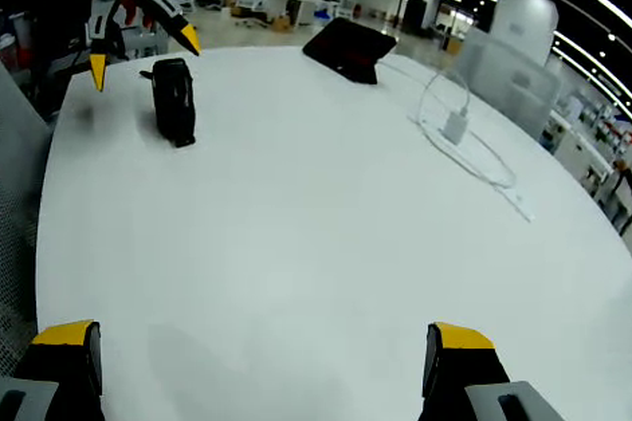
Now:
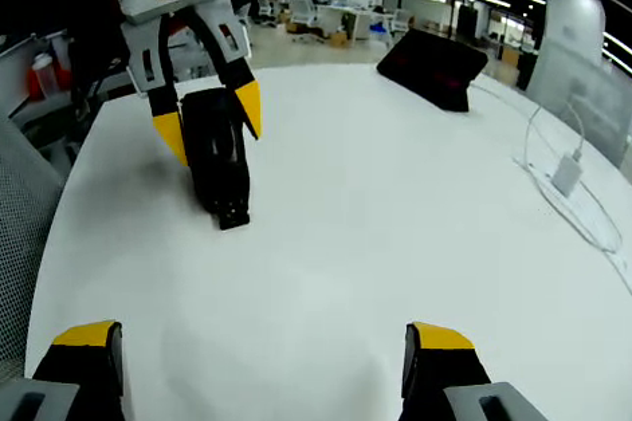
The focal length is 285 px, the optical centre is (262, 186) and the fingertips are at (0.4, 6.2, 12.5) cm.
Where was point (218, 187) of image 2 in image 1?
[173, 122]
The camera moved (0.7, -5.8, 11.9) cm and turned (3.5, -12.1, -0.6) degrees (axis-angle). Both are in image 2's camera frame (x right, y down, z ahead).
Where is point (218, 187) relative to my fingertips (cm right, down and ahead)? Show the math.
Match in image 1: (173, 122)
Lens distortion: too large to triangulate
Estimated depth ≈ 21.4 cm
Right of the camera = (x - centre x) · depth / focal length = (218 - 262) · 21.4 / 285 = -3.3 cm
Down from the camera = (y - centre y) · depth / focal length = (187 - 186) · 21.4 / 285 = 0.1 cm
Offset = (right, down, depth) - fingertips = (-3.3, 0.1, 21.4) - (0.4, 6.2, 12.5) = (-3.7, -6.1, 8.9) cm
Between the fingers? no
